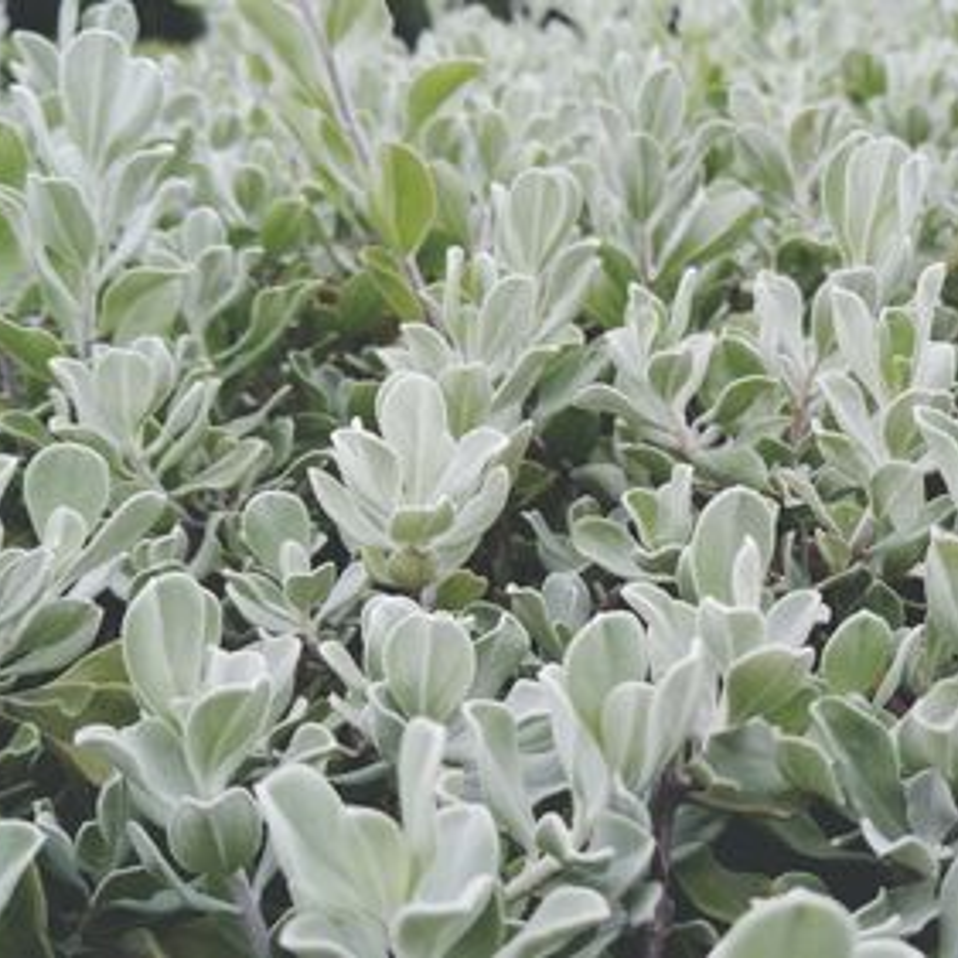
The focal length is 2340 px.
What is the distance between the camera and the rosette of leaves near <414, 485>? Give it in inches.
29.6
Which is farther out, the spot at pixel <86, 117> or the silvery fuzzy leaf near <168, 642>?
spot at pixel <86, 117>
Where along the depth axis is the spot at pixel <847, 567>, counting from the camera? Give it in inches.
32.2
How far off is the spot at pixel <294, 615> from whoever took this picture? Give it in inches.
30.3
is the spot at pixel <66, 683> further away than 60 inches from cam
no
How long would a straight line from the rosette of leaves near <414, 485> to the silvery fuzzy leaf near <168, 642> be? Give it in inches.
4.1
